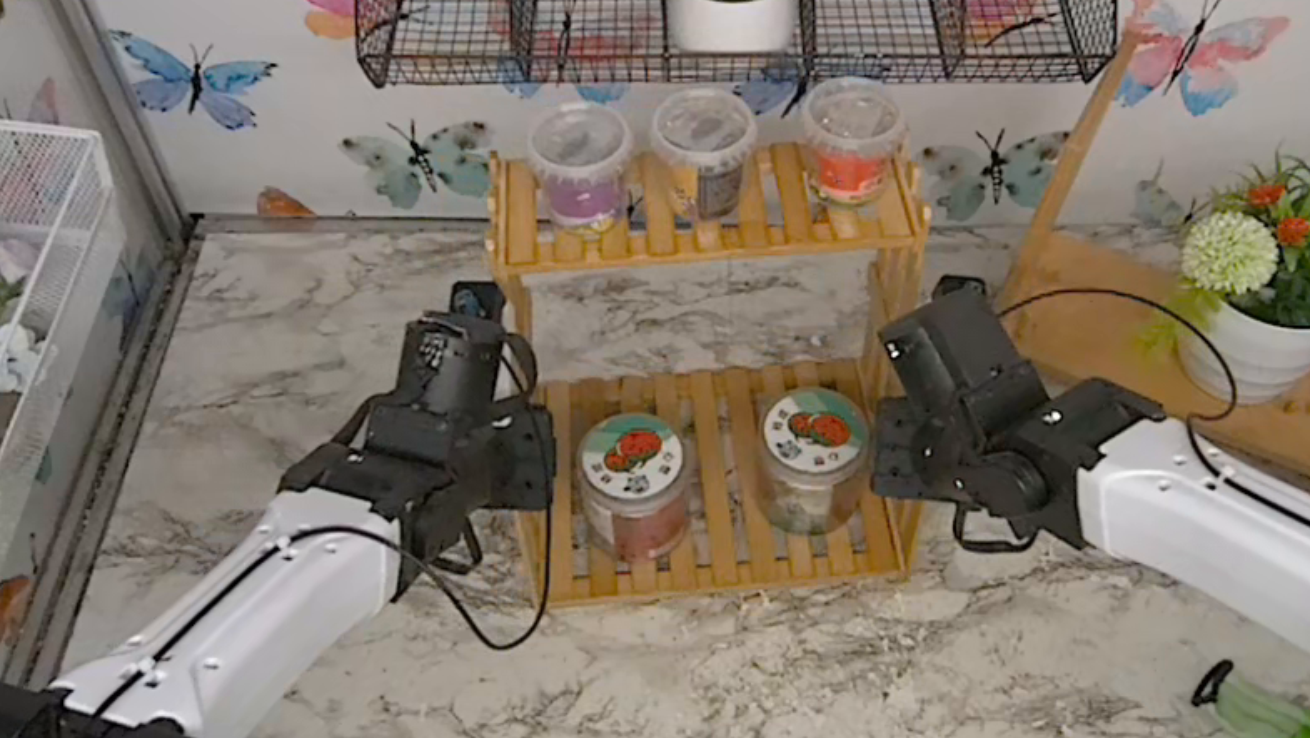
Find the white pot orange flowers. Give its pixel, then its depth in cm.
(1275, 284), 91.4 cm
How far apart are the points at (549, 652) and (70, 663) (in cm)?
35.9
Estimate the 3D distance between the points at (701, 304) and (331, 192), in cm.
39.1
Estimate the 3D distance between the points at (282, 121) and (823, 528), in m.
0.634
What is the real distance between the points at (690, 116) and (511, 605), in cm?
40.7
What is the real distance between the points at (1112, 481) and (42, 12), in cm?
92.1
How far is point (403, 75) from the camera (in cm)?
97.1
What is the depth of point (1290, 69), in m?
1.126
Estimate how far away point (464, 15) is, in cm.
102.9
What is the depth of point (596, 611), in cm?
96.0
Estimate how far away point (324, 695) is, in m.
0.925
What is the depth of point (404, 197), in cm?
124.7
